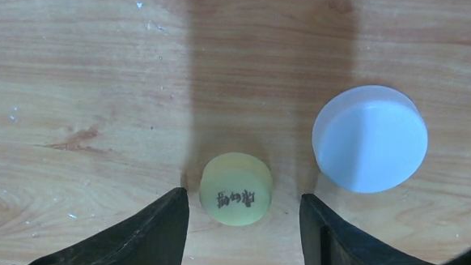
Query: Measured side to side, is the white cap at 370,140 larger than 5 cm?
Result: No.
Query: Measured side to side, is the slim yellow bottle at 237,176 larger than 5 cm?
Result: No.
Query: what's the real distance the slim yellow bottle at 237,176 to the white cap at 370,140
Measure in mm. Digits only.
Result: 51
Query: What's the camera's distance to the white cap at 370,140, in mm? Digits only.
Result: 121
